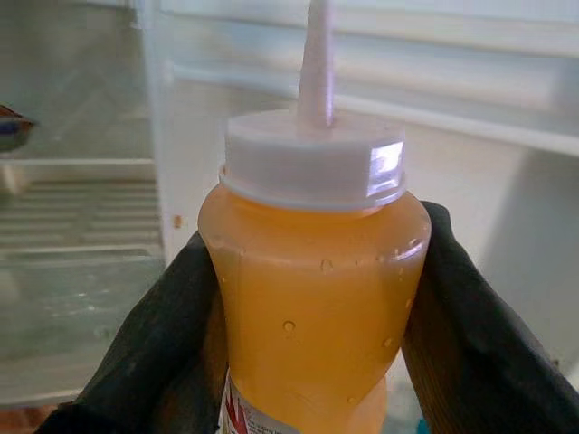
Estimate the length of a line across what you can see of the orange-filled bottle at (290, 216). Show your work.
True size ≈ 4.4 cm
Endpoints: (199, 216), (427, 216)
Apparent size = 427 - 199 = 228 px
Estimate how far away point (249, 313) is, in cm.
6.8
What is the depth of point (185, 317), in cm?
6.0
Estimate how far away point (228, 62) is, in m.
0.269
